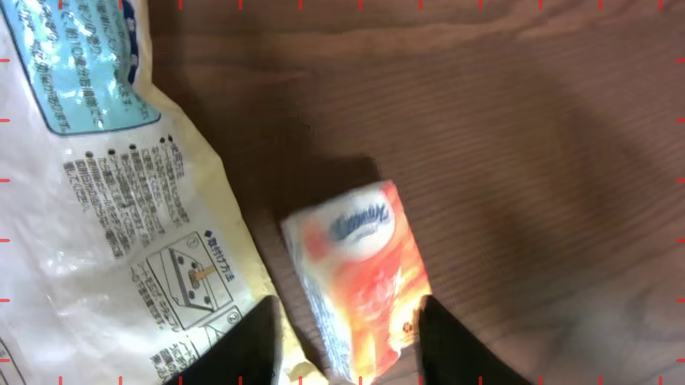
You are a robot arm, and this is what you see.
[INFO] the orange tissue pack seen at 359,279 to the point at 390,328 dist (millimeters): 25
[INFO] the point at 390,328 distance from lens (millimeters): 140
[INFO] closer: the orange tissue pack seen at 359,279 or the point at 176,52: orange tissue pack seen at 359,279
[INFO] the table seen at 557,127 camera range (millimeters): 221
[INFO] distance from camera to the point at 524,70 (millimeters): 218
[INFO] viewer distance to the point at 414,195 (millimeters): 187
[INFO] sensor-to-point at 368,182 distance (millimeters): 180
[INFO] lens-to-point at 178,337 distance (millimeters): 120
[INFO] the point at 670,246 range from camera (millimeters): 240
